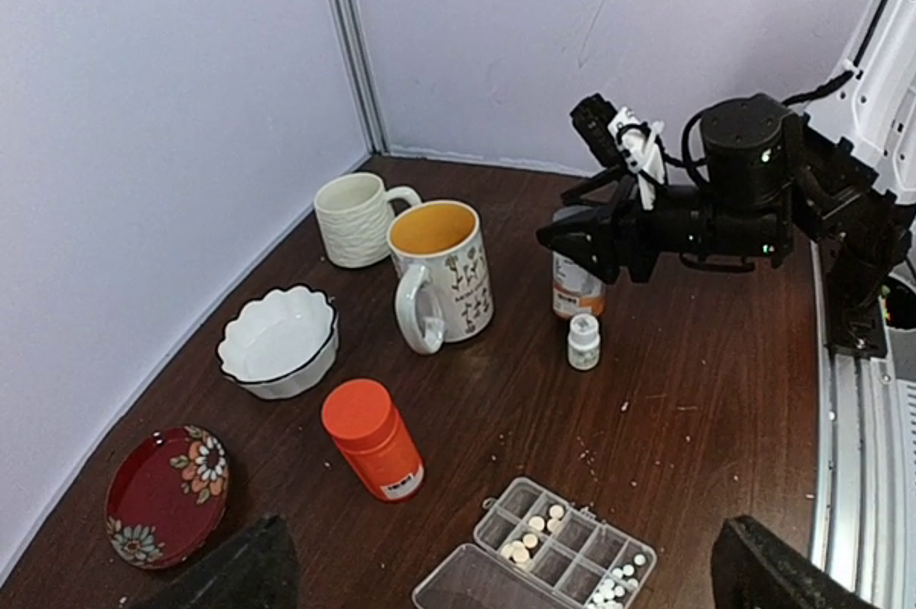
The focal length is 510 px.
Direction to move the gripper sideways, toward the small orange bottle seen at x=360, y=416: left.
The gripper backs away from the mug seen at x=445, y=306 by moving to the right.
Toward the mug, the small orange bottle must move in the image in this vertical direction: up.
